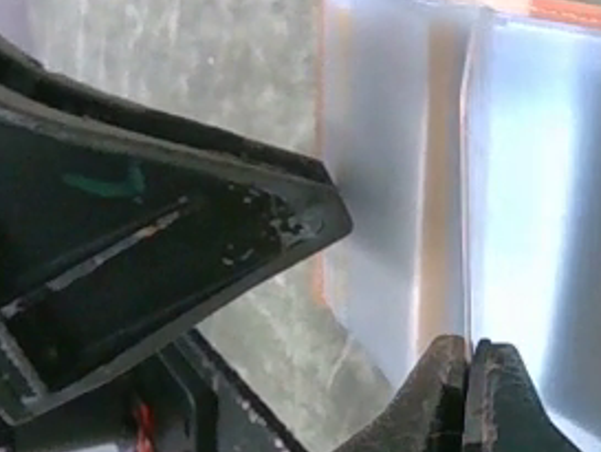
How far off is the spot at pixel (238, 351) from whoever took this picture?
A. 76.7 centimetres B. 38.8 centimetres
B
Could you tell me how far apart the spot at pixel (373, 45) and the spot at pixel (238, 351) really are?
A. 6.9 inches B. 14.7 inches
A
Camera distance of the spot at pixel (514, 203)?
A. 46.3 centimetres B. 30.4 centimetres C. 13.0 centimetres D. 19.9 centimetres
D
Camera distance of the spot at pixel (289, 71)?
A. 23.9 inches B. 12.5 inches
B
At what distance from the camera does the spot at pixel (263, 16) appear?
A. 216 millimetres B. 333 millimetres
B
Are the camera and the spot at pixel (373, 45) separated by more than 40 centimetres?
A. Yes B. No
B
